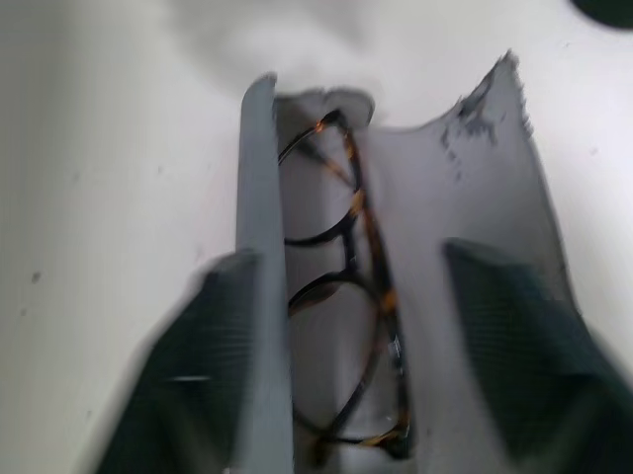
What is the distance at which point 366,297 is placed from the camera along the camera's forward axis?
0.507 ft

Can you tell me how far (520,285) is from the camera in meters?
0.07

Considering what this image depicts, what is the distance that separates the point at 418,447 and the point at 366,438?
0.02m

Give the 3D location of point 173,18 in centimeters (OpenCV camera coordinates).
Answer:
(-7.5, -11.7, 20.8)

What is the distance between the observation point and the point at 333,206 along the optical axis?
171mm

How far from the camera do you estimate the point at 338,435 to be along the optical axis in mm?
135

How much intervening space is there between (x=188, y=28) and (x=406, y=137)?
0.13 metres

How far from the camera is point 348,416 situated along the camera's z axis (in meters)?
0.14

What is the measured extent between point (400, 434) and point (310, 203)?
0.10 m

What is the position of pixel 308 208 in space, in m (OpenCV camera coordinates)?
(-0.002, -0.012, 0.170)

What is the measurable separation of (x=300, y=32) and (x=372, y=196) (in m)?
0.10

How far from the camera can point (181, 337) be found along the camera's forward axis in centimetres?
6.5

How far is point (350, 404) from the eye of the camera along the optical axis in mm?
138

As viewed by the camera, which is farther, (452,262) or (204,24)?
(204,24)

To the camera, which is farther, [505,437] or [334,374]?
[334,374]

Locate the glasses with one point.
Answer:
[348,297]

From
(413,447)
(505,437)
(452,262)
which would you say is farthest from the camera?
(413,447)

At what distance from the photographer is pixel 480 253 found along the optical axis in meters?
0.09
